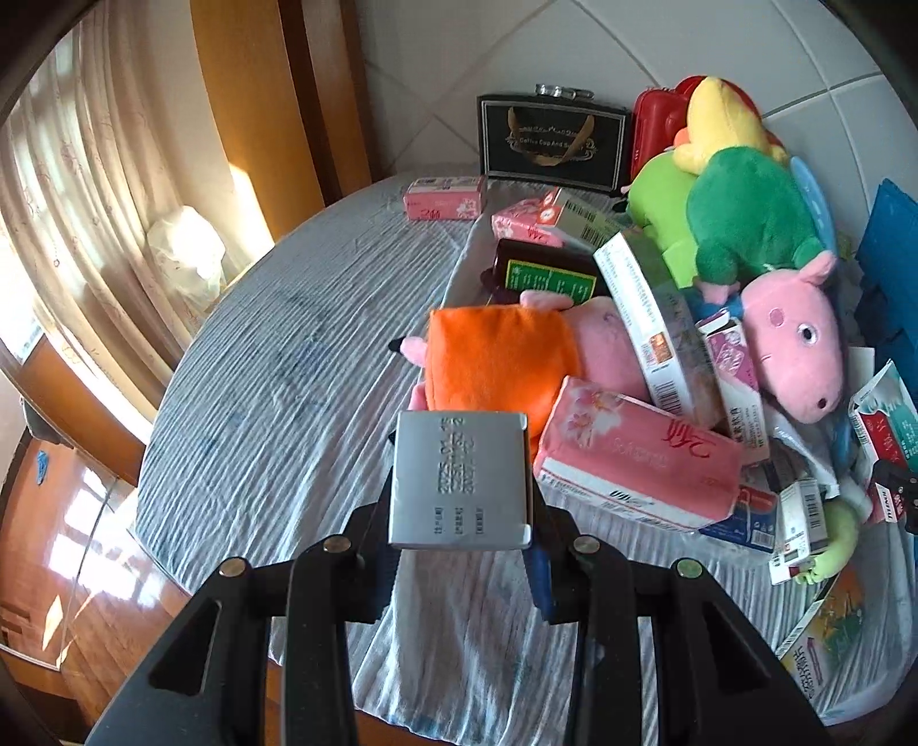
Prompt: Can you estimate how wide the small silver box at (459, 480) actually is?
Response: To fit around the small silver box at (459, 480), the fingers should spread 1.4 inches.

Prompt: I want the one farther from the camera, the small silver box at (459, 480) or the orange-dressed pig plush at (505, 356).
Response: Comparing the orange-dressed pig plush at (505, 356) and the small silver box at (459, 480), the more distant object is the orange-dressed pig plush.

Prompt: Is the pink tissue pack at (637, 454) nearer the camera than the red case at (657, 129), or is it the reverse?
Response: Of the pink tissue pack at (637, 454) and the red case at (657, 129), the one in front from the camera's view is the pink tissue pack.

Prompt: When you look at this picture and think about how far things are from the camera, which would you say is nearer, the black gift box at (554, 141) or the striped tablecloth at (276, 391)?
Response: Of the black gift box at (554, 141) and the striped tablecloth at (276, 391), the shallower in depth is the striped tablecloth.

